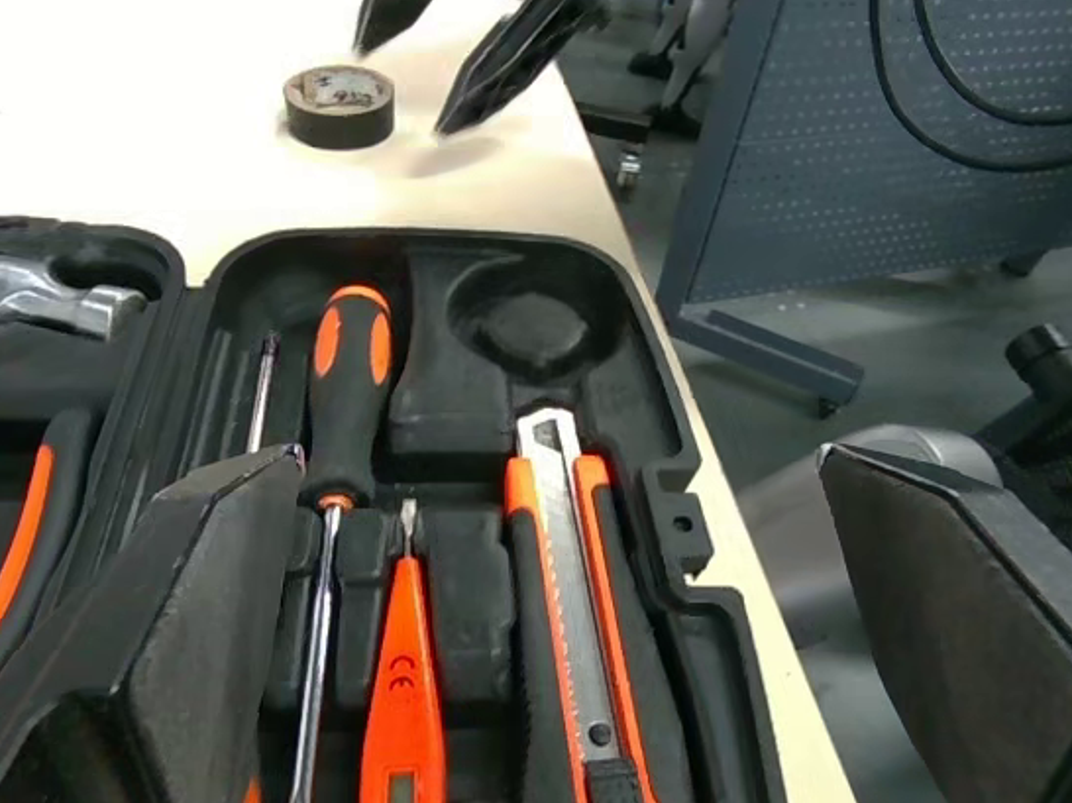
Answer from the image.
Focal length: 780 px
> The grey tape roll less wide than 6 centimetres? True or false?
True.
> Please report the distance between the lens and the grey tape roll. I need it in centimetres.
About 34.9 centimetres from the camera.
